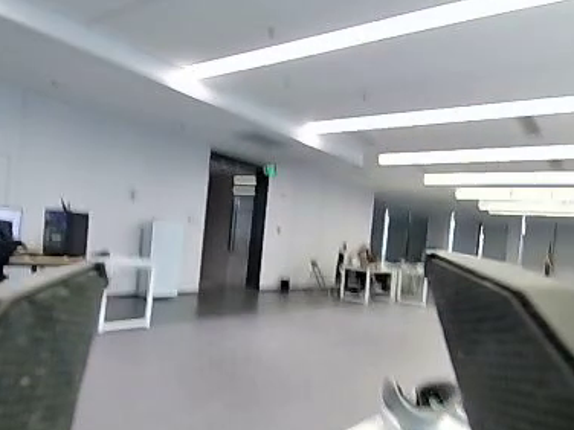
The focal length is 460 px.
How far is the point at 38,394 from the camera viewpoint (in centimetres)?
6.6

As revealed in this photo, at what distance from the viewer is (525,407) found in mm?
68

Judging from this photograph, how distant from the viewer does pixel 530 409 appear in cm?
6.7

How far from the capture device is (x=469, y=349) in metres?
0.082

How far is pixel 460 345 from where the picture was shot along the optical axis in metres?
0.086

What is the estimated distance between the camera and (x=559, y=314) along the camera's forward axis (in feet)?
0.223

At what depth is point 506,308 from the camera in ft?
0.237
